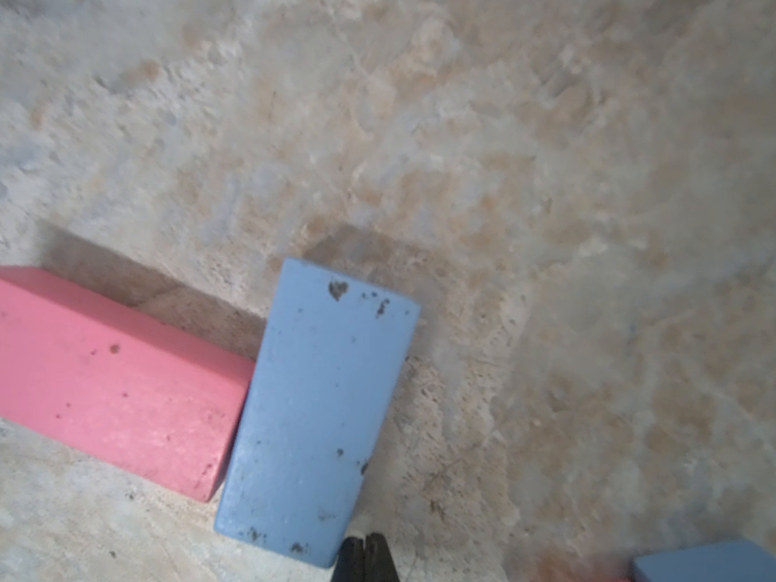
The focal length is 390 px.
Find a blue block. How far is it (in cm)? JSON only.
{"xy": [339, 329], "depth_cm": 7.8}
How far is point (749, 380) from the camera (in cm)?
9.1
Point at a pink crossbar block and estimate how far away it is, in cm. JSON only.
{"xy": [72, 364], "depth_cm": 8.2}
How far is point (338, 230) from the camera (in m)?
0.089
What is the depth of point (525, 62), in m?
0.081
